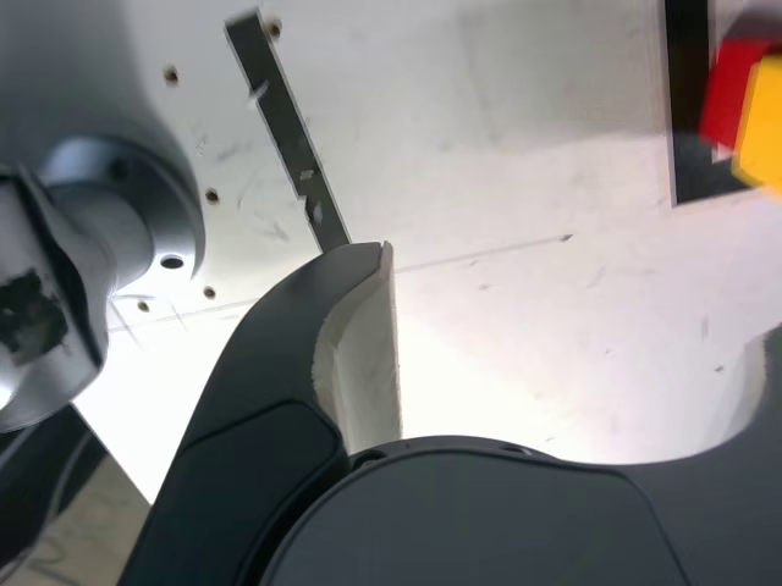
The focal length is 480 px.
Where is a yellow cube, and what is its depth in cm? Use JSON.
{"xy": [759, 147], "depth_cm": 17.4}
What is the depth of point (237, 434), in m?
0.07
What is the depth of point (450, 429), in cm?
34.0
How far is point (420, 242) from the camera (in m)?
0.27
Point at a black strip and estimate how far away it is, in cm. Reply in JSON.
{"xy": [248, 39], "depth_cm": 23.6}
